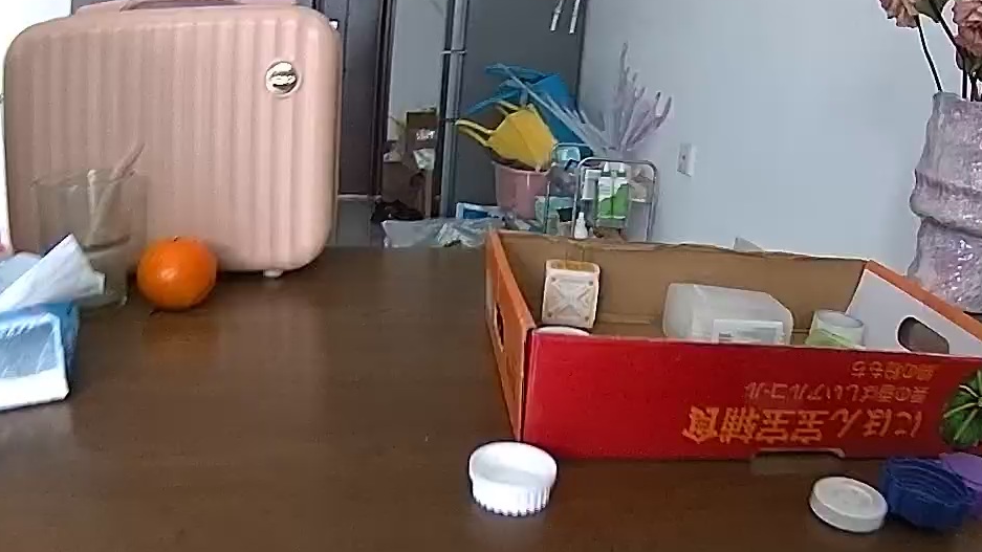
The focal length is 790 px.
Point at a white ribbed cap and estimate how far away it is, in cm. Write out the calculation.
Pixel: (513, 480)
Endpoints: (468, 479), (555, 479)
Size in the image = 555 − 468 = 87 px
Actual size ≈ 4.0 cm
Depth = focal length × actual size ÷ size in the image = 790 × 4.0 ÷ 87 = 36.3 cm
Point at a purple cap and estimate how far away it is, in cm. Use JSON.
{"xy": [979, 485], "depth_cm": 38.1}
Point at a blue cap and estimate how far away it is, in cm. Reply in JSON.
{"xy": [926, 490], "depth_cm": 36.8}
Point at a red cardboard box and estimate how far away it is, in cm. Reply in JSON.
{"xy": [764, 406], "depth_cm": 40.9}
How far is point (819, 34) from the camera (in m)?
1.429
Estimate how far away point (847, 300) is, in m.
0.634
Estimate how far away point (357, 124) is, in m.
4.563
